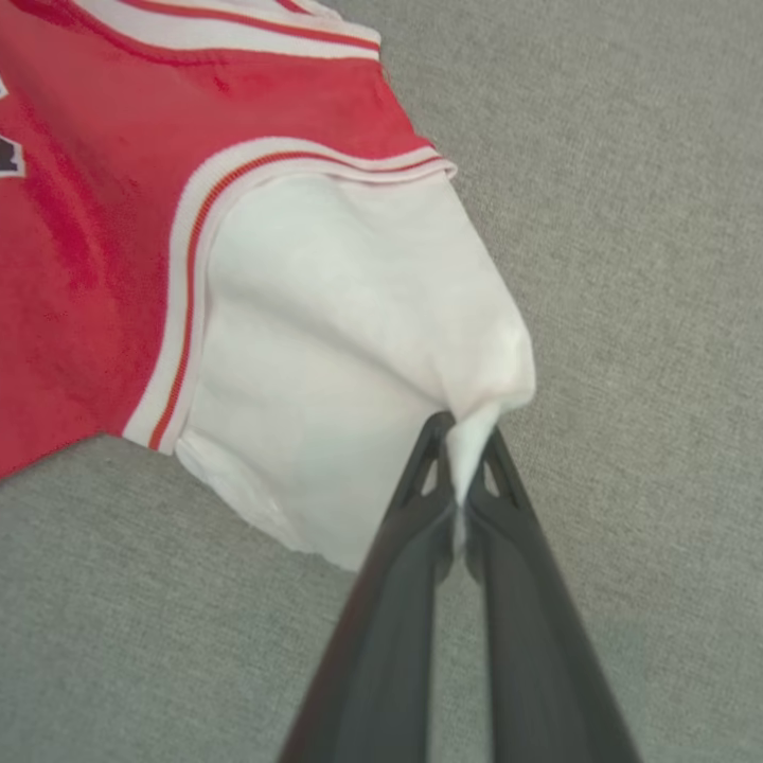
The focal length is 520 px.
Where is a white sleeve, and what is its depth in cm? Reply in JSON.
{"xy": [336, 350], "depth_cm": 14.9}
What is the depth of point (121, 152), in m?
0.166
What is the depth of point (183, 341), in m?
0.166
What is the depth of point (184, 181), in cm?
16.5
